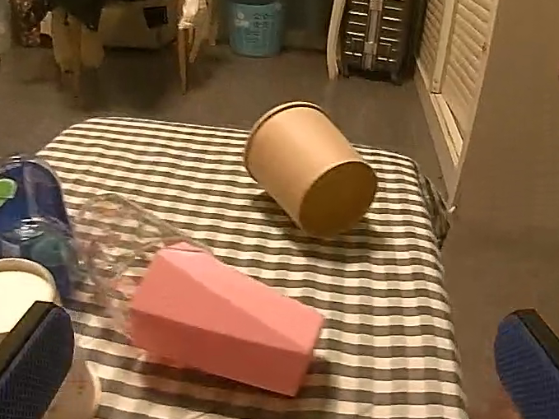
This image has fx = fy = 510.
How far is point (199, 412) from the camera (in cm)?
25.2
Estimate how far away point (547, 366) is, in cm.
8.2
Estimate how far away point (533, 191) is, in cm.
132.6
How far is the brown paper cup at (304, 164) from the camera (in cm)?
42.6
